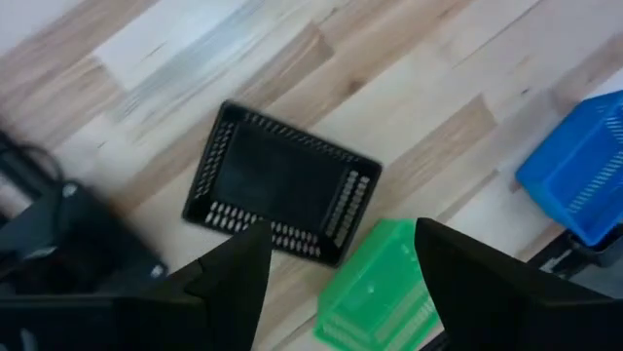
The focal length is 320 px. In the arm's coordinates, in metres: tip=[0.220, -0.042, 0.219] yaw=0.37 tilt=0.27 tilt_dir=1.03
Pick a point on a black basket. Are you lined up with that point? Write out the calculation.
Black basket: at (275, 175)
Spot straight below the gripper: (277, 157)
Error right in the image ≈ -0.002 m
Error up in the image ≈ -0.019 m
Image right, in the arm's axes = (cos(yaw), sin(yaw)) = (cos(0.37), sin(0.37)) = (0.932, 0.362)
Image up, in the arm's axes = (-sin(yaw), cos(yaw)) = (-0.362, 0.932)
Move = error right × image right + error up × image up = -0.002 × (0.932, 0.362) + (-0.019) × (-0.362, 0.932) = (0.005, -0.018) m
New position = tip + move = (0.220, -0.042) + (0.005, -0.018) = (0.225, -0.060) m
Length of the move = √(0.005² + (-0.018)²) = 0.019 m
Lined up (within 0.02 m)? 0.019 < 0.02, so yes
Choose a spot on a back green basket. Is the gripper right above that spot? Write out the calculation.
Back green basket: at (377, 313)
Spot straight below the gripper: (277, 157)
Error right in the image ≈ 0.120 m
Error up in the image ≈ -0.199 m
Image right, in the arm's axes = (cos(yaw), sin(yaw)) = (cos(0.37), sin(0.37)) = (0.932, 0.362)
Image up, in the arm's axes = (-sin(yaw), cos(yaw)) = (-0.362, 0.932)
Move = error right × image right + error up × image up = 0.120 × (0.932, 0.362) + (-0.199) × (-0.362, 0.932) = (0.184, -0.142) m
New position = tip + move = (0.220, -0.042) + (0.184, -0.142) = (0.404, -0.184) m
Length of the move = √(0.184² + (-0.142)²) = 0.232 m
Lined up (within 0.02 m)? 0.232 ≥ 0.02, so no
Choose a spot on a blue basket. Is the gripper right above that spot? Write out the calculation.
Blue basket: at (569, 175)
Spot straight below the gripper: (277, 157)
Error right in the image ≈ 0.381 m
Error up in the image ≈ -0.031 m
Image right, in the arm's axes = (cos(yaw), sin(yaw)) = (cos(0.37), sin(0.37)) = (0.932, 0.362)
Image up, in the arm's axes = (-sin(yaw), cos(yaw)) = (-0.362, 0.932)
Move = error right × image right + error up × image up = 0.381 × (0.932, 0.362) + (-0.031) × (-0.362, 0.932) = (0.366, 0.109) m
New position = tip + move = (0.220, -0.042) + (0.366, 0.109) = (0.586, 0.067) m
Length of the move = √(0.366² + 0.109²) = 0.382 m
Lined up (within 0.02 m)? 0.382 ≥ 0.02, so no
